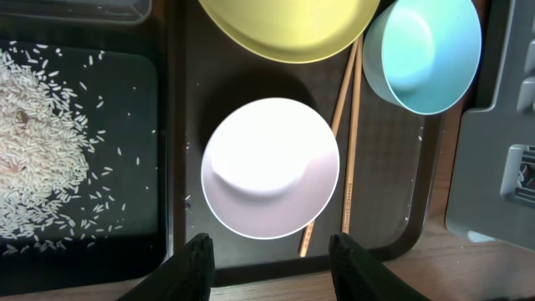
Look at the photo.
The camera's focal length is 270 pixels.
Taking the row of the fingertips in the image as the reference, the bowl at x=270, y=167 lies above it.
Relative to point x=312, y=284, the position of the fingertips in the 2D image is higher.
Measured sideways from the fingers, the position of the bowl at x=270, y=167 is 0.1 centimeters to the right.
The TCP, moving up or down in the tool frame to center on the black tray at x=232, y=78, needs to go 2.4 centimeters up.
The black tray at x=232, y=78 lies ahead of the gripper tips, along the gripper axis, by 17.7 centimeters.
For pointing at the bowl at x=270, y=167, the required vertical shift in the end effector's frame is down.
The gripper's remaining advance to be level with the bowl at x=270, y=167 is 16.3 centimeters.
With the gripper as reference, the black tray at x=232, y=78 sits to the left.
